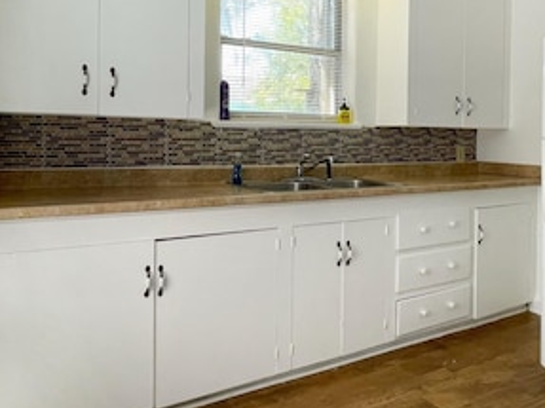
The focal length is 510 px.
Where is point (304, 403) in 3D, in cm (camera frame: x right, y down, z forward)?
(16, 84, 232)

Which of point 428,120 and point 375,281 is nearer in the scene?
point 375,281

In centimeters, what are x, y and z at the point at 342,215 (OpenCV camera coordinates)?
(36, 5, 248)

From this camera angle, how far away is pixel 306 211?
7.84ft

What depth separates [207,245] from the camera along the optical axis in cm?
220

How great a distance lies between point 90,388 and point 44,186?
888 mm

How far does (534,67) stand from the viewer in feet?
10.2

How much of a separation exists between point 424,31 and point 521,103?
3.01 ft

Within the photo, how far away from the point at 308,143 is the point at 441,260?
104cm

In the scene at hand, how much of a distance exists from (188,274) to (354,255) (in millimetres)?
803

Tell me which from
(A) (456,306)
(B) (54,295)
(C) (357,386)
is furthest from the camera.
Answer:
(A) (456,306)

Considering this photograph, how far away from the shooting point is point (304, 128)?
3.02 metres

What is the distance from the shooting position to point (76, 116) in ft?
8.13

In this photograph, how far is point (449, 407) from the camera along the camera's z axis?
2.19 meters

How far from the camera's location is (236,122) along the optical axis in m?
2.83

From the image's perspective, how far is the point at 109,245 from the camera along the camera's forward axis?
6.72ft

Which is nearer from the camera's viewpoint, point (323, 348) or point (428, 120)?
point (323, 348)

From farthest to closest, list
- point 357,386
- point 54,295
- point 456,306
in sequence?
point 456,306 > point 357,386 > point 54,295

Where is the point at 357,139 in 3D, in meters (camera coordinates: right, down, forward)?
(0.57, -0.42, 3.24)

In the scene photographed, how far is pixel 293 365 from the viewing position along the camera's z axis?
2.46m

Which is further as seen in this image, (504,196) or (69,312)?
(504,196)

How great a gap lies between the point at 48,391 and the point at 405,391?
141 centimetres

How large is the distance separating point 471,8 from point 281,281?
7.20 feet
